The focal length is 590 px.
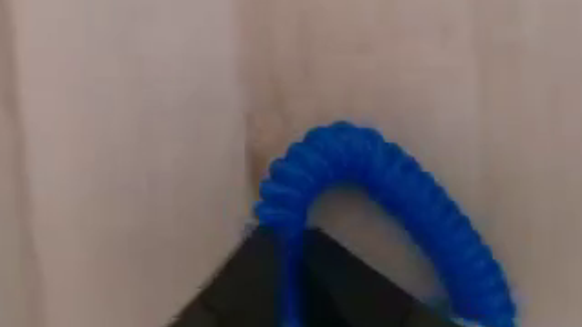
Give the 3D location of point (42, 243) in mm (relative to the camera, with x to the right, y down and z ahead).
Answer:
(-51, 17, 117)

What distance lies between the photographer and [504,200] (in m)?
0.122

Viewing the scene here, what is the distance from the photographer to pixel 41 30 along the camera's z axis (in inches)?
4.51

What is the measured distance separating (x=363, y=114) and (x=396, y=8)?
0.022m

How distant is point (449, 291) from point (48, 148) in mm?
85

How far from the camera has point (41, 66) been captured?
115 mm

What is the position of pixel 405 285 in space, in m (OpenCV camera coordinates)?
(0.023, 0.025, 0.122)

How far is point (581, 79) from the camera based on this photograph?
121 millimetres

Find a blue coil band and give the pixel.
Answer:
[400, 210]

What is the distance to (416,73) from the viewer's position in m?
0.119

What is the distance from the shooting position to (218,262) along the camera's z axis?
4.71 inches

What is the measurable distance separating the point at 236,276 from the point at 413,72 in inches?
2.32

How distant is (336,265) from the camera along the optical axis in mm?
87

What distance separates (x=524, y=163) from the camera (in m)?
0.122
